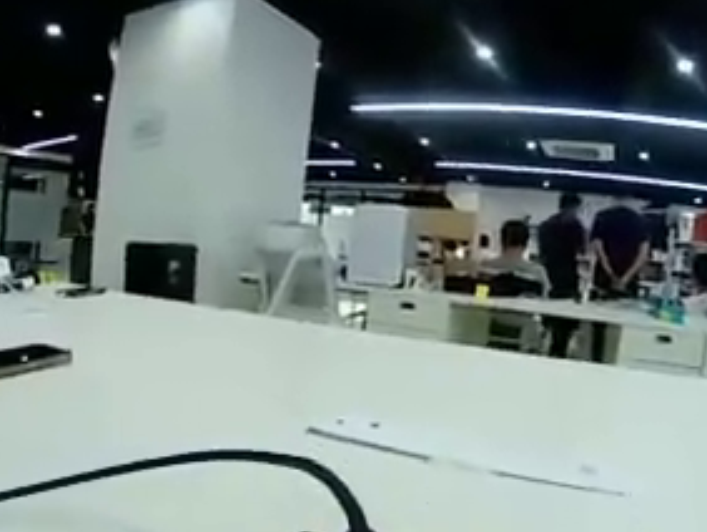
closer to camera: the point at [482, 61] or the point at [161, 274]? Reply in plain English.
Answer: The point at [161, 274] is closest.
Which is the far one, the point at [342, 129] or the point at [284, 478]? Reply in plain English.
Answer: The point at [342, 129] is further away.
How far do you reckon the point at [427, 370] is from the point at [482, 61]? Reply in plain English.
Answer: They're about 4.37 m apart.
When you look at this photo, can you tell me which of the two, the point at [427, 370] or the point at [660, 324], is positioned farther away from the camera that took it? Reply in plain English.
Answer: The more distant is the point at [660, 324].
From where this photo was taken, how far away is the point at [146, 31]? Reply in plain English.
Answer: The depth is 3.19 m.
What is the direct line distance between the point at [660, 324] and the point at [161, 274]? Reply in plain English.
Answer: It comes to 2.46 m.
